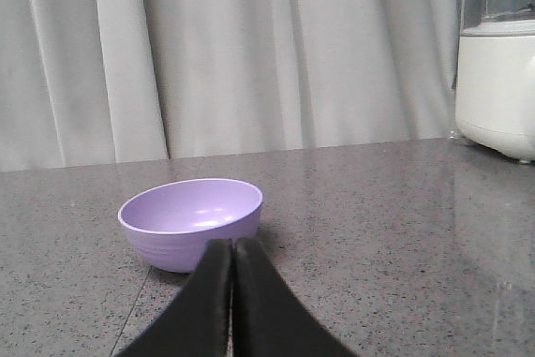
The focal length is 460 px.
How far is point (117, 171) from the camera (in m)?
0.775
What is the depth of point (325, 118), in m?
0.797
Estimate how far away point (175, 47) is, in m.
0.791
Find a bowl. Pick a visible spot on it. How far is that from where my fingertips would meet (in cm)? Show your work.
Where the fingertips would meet: at (233, 272), depth ≈ 12.0 cm
Bowl: at (170, 222), depth ≈ 47.6 cm
Forward = object depth − fingertip depth = 47.6 − 12.0 = 35.6 cm
Right of the fingertips ≈ -6.5 cm
Down from the fingertips ≈ 3.7 cm
Straight-line distance = √(forward² + right² + down²) = √(35.6² + (-6.5)² + 3.7²) = 36.4 cm
